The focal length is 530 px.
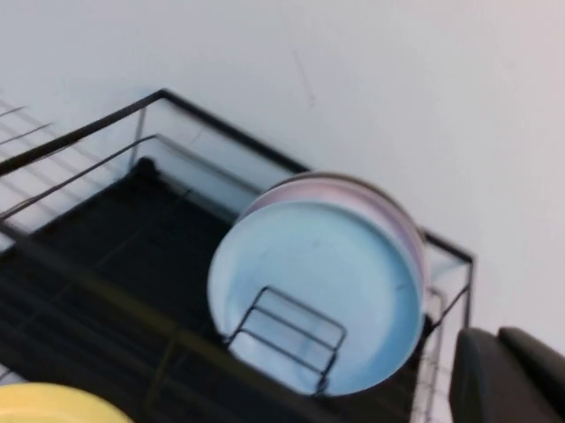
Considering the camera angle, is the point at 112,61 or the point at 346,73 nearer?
the point at 346,73

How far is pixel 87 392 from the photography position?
16.53 inches

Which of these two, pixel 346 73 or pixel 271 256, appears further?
pixel 346 73

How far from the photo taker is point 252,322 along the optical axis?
0.481 m

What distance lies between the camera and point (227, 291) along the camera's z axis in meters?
0.480

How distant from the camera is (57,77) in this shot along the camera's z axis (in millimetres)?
687

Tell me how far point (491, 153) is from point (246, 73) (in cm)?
27.3

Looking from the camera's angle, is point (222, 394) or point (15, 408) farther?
point (222, 394)

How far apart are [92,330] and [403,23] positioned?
407 mm

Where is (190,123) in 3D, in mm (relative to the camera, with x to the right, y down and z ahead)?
(-103, -114, 643)

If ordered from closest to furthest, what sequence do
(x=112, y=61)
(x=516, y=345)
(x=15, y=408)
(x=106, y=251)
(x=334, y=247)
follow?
(x=516, y=345)
(x=15, y=408)
(x=334, y=247)
(x=106, y=251)
(x=112, y=61)

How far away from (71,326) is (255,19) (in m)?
0.358

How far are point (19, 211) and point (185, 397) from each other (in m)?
0.274

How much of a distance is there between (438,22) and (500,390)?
490 millimetres

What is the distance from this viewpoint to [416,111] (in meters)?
0.551

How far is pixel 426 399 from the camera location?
0.544 m

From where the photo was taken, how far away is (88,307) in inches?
18.97

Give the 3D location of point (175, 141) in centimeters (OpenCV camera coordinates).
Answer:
(-12.4, -9.5, 66.0)

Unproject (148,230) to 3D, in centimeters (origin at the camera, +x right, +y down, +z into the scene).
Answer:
(-13.8, 1.4, 58.2)

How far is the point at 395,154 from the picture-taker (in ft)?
1.891

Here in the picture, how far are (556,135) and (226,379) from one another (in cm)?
38.6

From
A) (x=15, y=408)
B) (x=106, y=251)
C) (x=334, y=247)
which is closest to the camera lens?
(x=15, y=408)

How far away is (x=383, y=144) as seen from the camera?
57.6 cm
